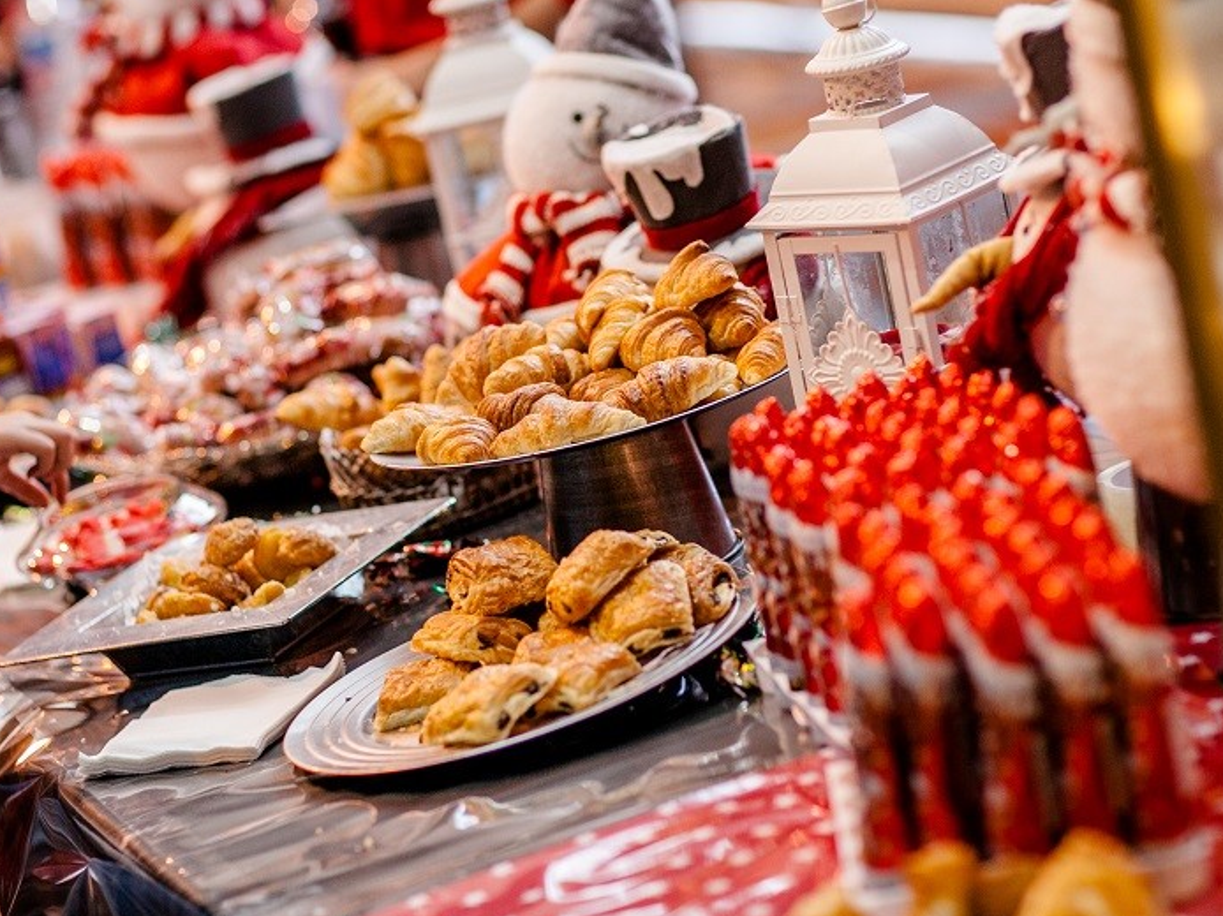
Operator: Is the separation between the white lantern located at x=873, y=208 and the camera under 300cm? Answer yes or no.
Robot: yes
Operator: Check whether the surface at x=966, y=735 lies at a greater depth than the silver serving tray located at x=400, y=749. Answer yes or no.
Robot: no
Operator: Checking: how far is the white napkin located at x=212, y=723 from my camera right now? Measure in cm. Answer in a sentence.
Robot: The distance between the lens and the white napkin located at x=212, y=723 is 224.7cm.
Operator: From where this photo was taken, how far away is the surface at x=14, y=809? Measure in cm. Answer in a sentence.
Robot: The surface at x=14, y=809 has a depth from the camera of 235.8cm.
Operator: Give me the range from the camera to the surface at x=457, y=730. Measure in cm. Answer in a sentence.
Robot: The surface at x=457, y=730 lies at roughly 206.6cm from the camera.
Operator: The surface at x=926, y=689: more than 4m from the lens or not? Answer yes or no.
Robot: no
